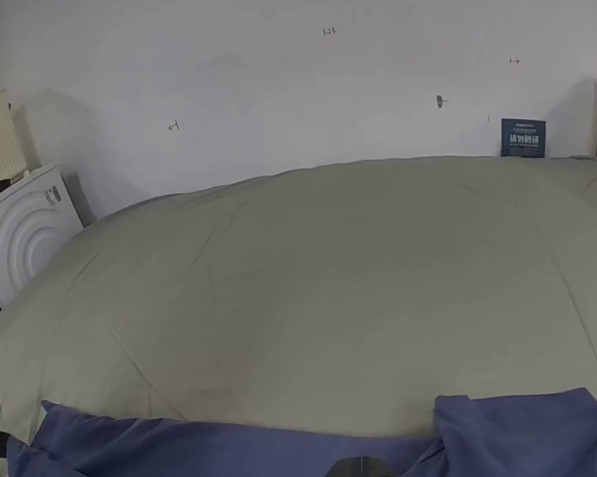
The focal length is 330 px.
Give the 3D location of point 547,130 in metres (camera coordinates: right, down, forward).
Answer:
(0.854, -0.456, 0.946)

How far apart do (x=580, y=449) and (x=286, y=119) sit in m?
1.204

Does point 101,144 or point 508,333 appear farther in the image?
point 101,144

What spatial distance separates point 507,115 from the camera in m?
0.974

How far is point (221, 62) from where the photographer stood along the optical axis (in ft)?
3.666

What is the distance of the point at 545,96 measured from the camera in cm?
90.1

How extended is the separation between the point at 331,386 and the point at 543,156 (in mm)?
1199

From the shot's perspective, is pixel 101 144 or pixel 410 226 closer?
pixel 410 226

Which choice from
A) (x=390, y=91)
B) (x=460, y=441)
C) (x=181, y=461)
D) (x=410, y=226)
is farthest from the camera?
(x=390, y=91)

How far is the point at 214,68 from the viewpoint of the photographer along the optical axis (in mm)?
1133

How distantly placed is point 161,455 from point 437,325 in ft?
1.068

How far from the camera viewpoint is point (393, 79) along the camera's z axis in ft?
3.380

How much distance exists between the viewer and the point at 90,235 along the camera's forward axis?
3.661 feet

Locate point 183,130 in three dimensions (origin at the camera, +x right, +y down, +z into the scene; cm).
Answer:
(-46.2, -44.1, 126.4)

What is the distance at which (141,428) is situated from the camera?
290 mm

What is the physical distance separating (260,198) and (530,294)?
2.308ft

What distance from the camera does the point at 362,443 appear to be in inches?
9.15

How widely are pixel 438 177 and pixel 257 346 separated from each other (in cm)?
65.2

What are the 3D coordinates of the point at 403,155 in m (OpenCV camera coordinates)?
(0.360, -0.308, 1.136)

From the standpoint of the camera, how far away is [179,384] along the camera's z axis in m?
0.350

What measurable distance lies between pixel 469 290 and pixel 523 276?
0.090m

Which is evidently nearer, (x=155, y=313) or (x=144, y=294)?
(x=155, y=313)

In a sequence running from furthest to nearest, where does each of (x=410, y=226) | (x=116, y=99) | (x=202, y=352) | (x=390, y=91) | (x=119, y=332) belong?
(x=116, y=99) → (x=390, y=91) → (x=410, y=226) → (x=119, y=332) → (x=202, y=352)
